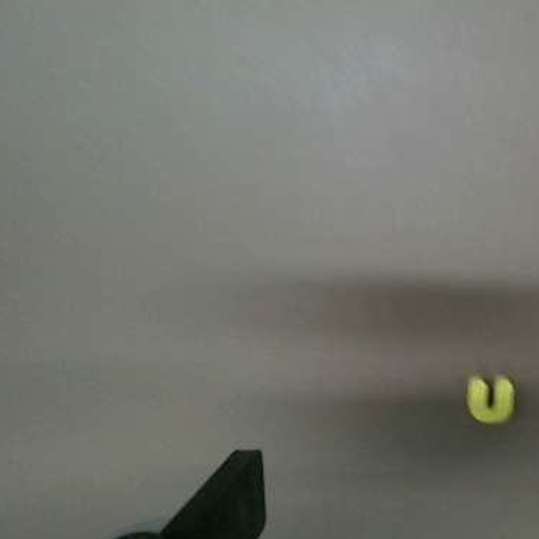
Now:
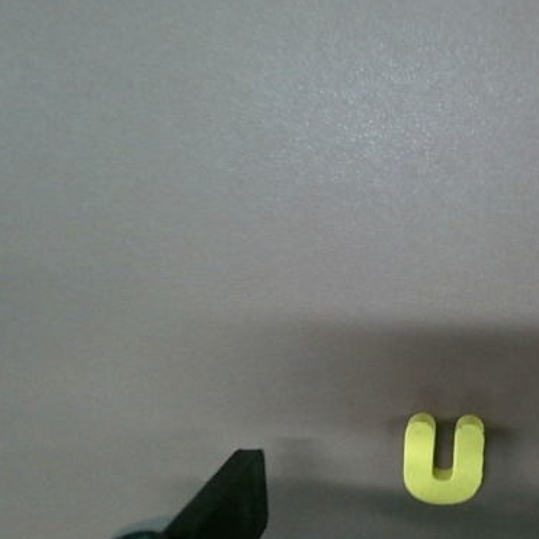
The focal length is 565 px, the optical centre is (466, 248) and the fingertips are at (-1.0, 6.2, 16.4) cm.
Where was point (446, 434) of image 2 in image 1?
[490, 386]
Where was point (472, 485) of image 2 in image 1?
[507, 413]
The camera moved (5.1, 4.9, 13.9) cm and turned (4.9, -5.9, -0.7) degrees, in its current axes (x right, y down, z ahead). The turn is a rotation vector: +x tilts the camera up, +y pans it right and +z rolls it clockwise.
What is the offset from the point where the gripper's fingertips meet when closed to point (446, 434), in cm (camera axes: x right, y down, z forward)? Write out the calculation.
Same point in image 1: (490, 386)
Lens distortion: small
With the camera's turn undone = (490, 386) rotated by (-4.9, 5.9, 0.7) degrees = (548, 441)
Disparity in x = 548 - 446 = 102 px
Pixels from centre = 548 - 466 = 82 px
Depth = (focal length * move right - pixels from centre * move ahead) / disparity = (565 * 5.1 - 82 * 13.9) / 102 = (2881.5 - 1139.8) / 102 = 1741.7 / 102 = 17.1 cm
Right of the camera = (x - centre x) * depth / focal length = (446 - 466) * 17.1 / 565 = -0.6 cm
Down from the camera = (y - centre y) * depth / focal length = (434 - 248) * 17.1 / 565 = 5.6 cm
Offset = (right, down, depth) - fingertips = (-0.6, 5.6, 17.1) - (-1.0, 6.2, 16.4) = (0.4, -0.6, 0.7) cm
If I closed now, would that point be between the fingertips? maybe
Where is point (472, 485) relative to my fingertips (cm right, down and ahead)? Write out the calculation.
Same point in image 1: (507, 413)
Lens distortion: small
With the camera's turn undone = (507, 413) rotated by (-4.9, 5.9, 0.7) degrees = (566, 470)
Disparity in x = 566 - 472 = 94 px
Pixels from centre = 566 - 466 = 100 px
Depth = (focal length * move right - pixels from centre * move ahead) / disparity = (565 * 5.1 - 100 * 13.9) / 94 = (2881.5 - 1390) / 94 = 1491.5 / 94 = 15.9 cm
Right of the camera = (x - centre x) * depth / focal length = (472 - 466) * 15.9 / 565 = 0.2 cm
Down from the camera = (y - centre y) * depth / focal length = (485 - 248) * 15.9 / 565 = 6.7 cm
Offset = (right, down, depth) - fingertips = (0.2, 6.7, 15.9) - (-1.0, 6.2, 16.4) = (1.2, 0.5, -0.5) cm
If I closed now, would that point be between the fingertips? yes
